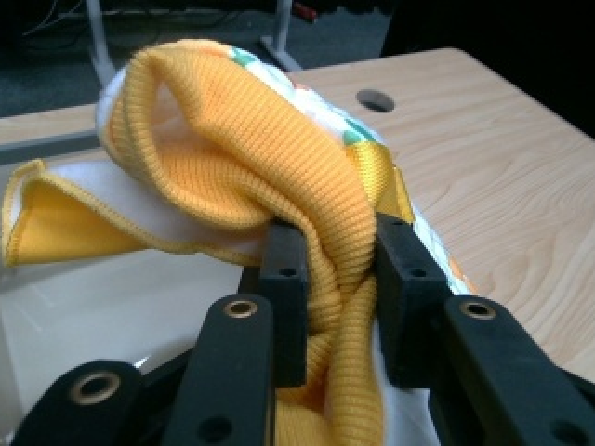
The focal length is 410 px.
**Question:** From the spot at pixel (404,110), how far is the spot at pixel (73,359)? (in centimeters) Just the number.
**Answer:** 42.9

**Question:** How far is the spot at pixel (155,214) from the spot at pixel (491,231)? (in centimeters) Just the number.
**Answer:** 35.2

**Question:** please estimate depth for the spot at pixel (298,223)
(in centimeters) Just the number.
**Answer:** 9.5

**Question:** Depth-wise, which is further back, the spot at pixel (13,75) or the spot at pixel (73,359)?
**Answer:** spot at pixel (13,75)

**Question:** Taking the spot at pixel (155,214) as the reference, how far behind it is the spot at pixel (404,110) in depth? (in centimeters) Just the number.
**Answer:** 38.8

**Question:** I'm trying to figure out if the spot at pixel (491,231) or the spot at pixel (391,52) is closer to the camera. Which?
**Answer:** spot at pixel (491,231)

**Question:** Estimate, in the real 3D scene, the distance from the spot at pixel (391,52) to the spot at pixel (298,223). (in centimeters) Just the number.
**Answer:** 156.4

